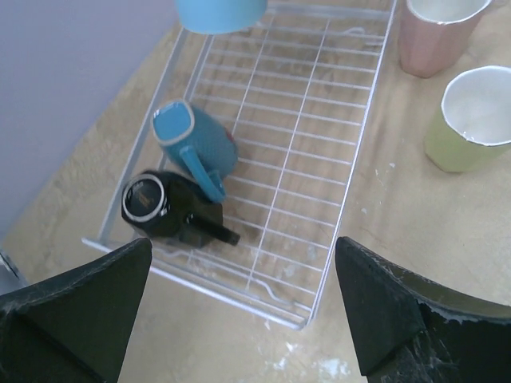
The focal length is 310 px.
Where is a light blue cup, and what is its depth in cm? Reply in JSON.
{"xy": [194, 140], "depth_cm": 33.2}
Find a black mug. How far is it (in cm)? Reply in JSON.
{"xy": [165, 207], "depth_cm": 30.1}
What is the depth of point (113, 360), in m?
0.110
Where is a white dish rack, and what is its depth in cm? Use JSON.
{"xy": [288, 81], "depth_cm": 48.0}
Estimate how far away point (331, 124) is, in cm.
44.3
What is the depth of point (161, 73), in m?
0.554
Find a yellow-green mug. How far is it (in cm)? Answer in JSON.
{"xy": [480, 107], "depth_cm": 34.3}
